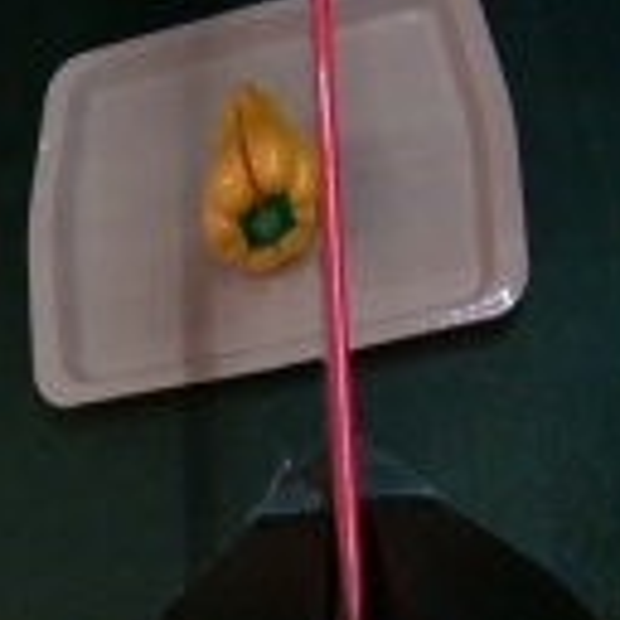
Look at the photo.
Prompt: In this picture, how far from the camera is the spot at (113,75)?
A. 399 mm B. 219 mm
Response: A. 399 mm

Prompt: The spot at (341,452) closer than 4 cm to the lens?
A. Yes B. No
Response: B. No

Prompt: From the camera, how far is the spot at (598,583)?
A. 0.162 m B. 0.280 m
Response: B. 0.280 m

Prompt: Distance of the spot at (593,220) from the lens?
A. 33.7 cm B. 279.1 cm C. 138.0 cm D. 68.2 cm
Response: A. 33.7 cm

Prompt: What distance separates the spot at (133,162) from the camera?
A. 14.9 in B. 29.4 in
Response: A. 14.9 in

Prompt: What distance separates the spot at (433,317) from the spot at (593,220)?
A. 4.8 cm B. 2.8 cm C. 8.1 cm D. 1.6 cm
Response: C. 8.1 cm

